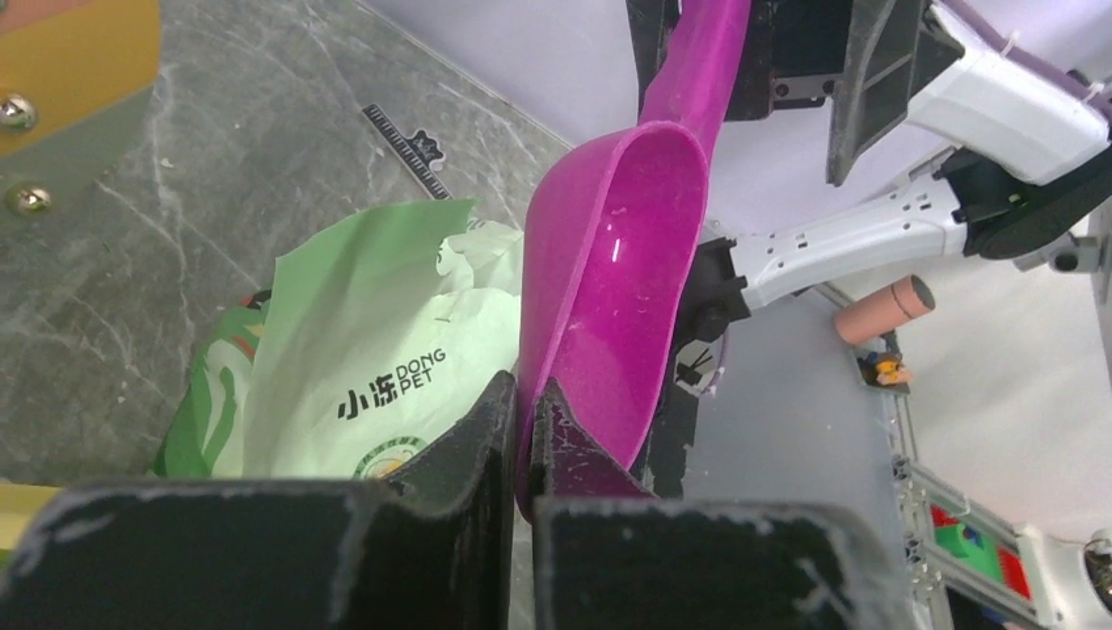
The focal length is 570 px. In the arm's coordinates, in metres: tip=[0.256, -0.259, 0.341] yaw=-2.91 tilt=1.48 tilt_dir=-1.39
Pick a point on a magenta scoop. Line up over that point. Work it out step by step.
Magenta scoop: pixel (619, 274)
Where the gripper would land: (307, 566)
Error right in the image ≈ 0.029 m
Error up in the image ≈ 0.046 m
Image right, in the arm's axes = (cos(yaw), sin(yaw)) = (cos(-2.91), sin(-2.91)) = (-0.973, -0.230)
Image up, in the arm's axes = (-sin(yaw), cos(yaw)) = (0.230, -0.973)
Move = error right × image right + error up × image up = 0.029 × (-0.973, -0.230) + 0.046 × (0.230, -0.973) = (-0.018, -0.051) m
New position = tip + move = (0.256, -0.259) + (-0.018, -0.051) = (0.238, -0.310) m
Length of the move = √((-0.018)² + (-0.051)²) = 0.054 m
Lined up before the move (within 0.02 m)? 0.054 ≥ 0.02, so no
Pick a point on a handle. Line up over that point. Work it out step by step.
Handle: pixel (689, 91)
Where the gripper would land: (307, 566)
Error right in the image ≈ 0.030 m
Error up in the image ≈ 0.094 m
Image right, in the arm's axes = (cos(yaw), sin(yaw)) = (cos(-2.91), sin(-2.91)) = (-0.973, -0.230)
Image up, in the arm's axes = (-sin(yaw), cos(yaw)) = (0.230, -0.973)
Move = error right × image right + error up × image up = 0.030 × (-0.973, -0.230) + 0.094 × (0.230, -0.973) = (-0.008, -0.098) m
New position = tip + move = (0.256, -0.259) + (-0.008, -0.098) = (0.248, -0.357) m
Length of the move = √((-0.008)² + (-0.098)²) = 0.098 m
Lined up before the move (within 0.02 m)? 0.098 ≥ 0.02, so no
